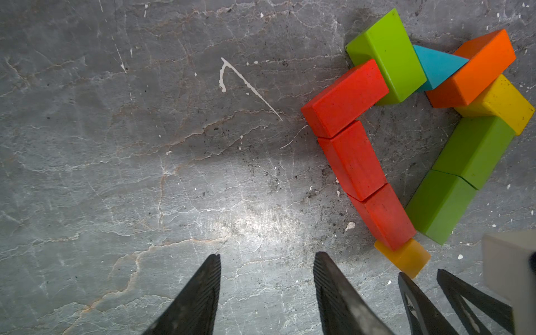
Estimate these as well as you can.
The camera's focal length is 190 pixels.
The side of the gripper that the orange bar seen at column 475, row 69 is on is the right.
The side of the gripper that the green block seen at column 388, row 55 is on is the right.
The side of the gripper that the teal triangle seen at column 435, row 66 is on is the right.
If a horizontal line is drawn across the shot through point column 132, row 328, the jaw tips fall above it.
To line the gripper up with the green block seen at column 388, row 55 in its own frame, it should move 4 inches right and 4 inches up.
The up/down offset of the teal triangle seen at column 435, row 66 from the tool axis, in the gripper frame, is 3 inches up.
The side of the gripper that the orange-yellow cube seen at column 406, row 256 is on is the right.
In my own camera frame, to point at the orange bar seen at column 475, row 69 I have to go up.
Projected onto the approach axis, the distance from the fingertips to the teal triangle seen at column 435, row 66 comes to 4 inches.
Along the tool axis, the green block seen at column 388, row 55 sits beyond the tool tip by 4 inches.
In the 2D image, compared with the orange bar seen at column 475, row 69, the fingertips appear lower.
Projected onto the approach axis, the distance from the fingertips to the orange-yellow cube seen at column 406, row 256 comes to 2 inches.
